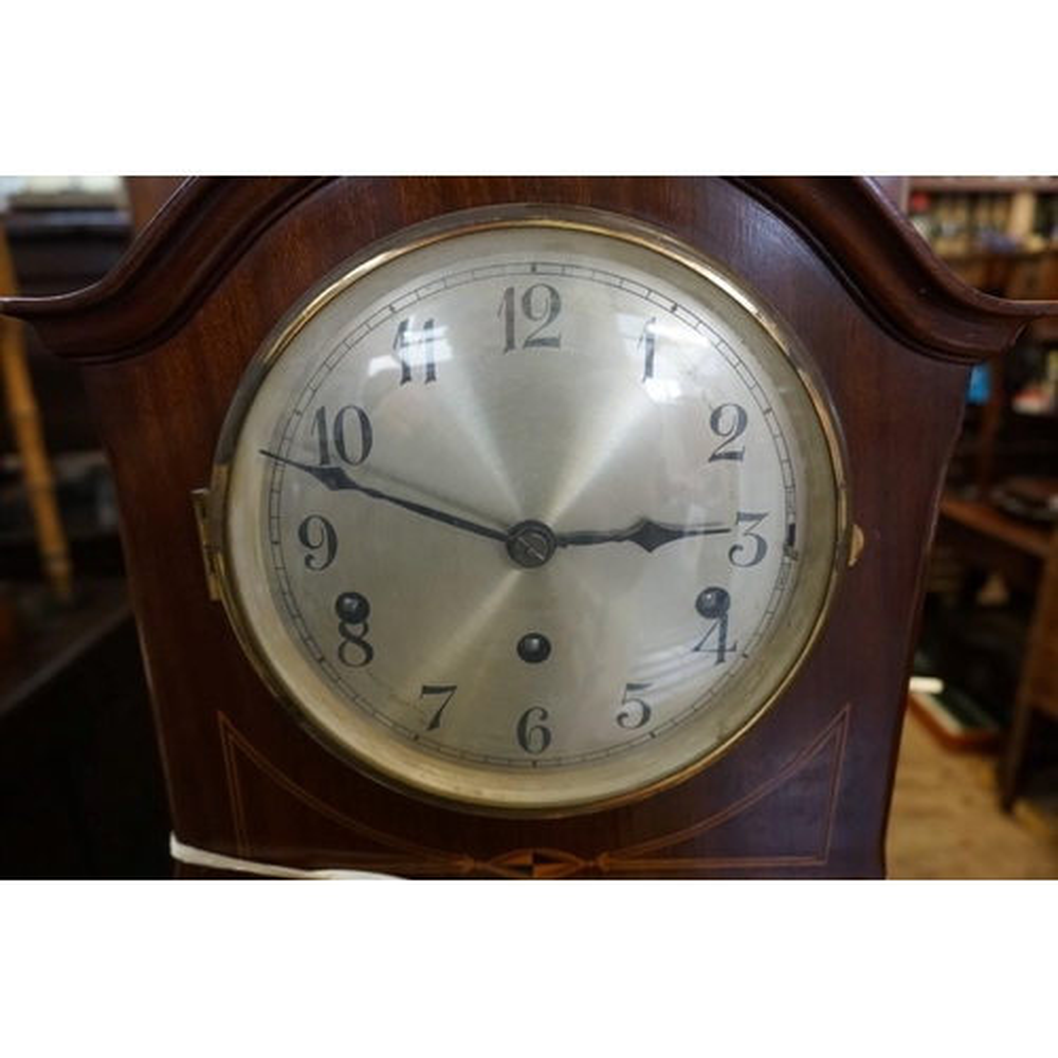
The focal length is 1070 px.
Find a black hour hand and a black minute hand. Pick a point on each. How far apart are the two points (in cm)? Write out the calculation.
Black hour hand: pixel (640, 536), depth ≈ 35.2 cm
Black minute hand: pixel (375, 494), depth ≈ 34.7 cm
Difference in the image plane ≈ 8.7 cm
Depth difference = 35.2 − 34.7 = 0.5 cm
Distance = √(difference in the image plane² + depth difference²) = √(8.7² + 0.5²) = 8.7 cm
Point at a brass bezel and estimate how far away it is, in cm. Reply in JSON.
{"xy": [479, 225], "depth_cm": 32.9}
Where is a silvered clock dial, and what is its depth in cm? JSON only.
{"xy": [527, 513], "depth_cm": 34.9}
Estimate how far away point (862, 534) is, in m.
0.36
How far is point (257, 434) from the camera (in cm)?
34.5
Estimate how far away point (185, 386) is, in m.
0.34
